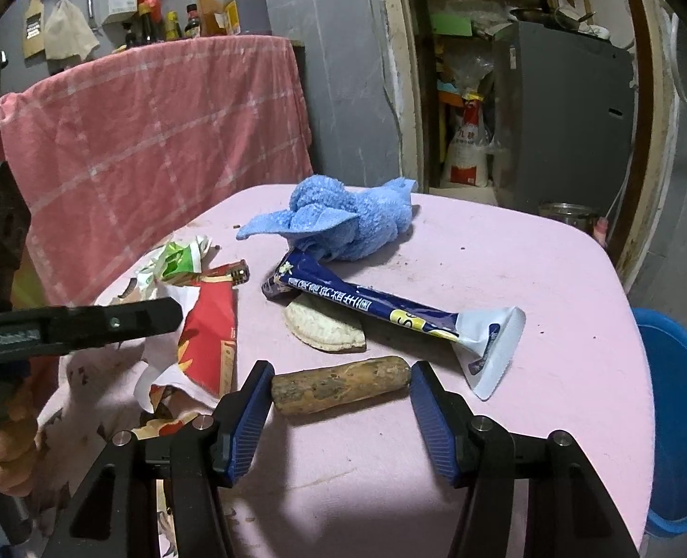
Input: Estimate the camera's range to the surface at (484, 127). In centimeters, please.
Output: 127.8 cm.
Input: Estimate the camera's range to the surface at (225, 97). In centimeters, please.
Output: 37.2 cm.
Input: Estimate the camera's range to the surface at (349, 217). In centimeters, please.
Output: 17.4 cm.
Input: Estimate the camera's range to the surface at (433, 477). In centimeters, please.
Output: 9.1 cm.
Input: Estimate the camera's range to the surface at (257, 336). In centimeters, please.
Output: 16.6 cm.
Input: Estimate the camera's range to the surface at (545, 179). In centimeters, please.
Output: 83.8 cm.
